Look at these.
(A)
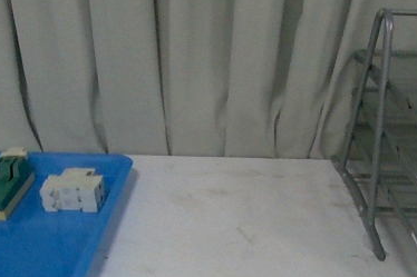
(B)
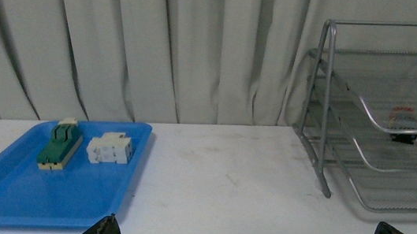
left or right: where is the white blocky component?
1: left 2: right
1

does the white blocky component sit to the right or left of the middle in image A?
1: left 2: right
1

